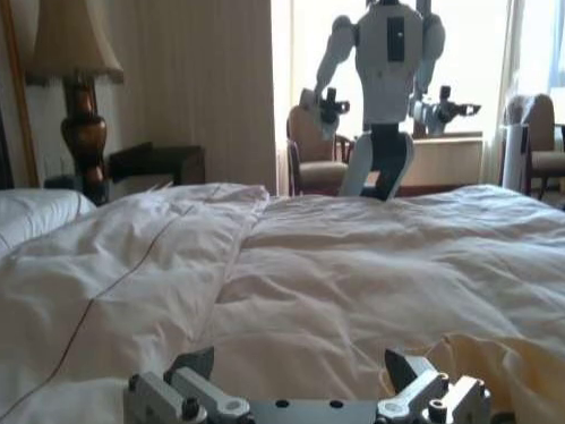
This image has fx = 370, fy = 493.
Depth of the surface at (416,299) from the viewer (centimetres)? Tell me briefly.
Depth: 70 cm.

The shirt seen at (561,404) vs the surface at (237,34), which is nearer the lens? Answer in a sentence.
The shirt seen at (561,404) sits closer.

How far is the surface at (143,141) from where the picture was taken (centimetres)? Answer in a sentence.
The surface at (143,141) sits about 319 cm away.

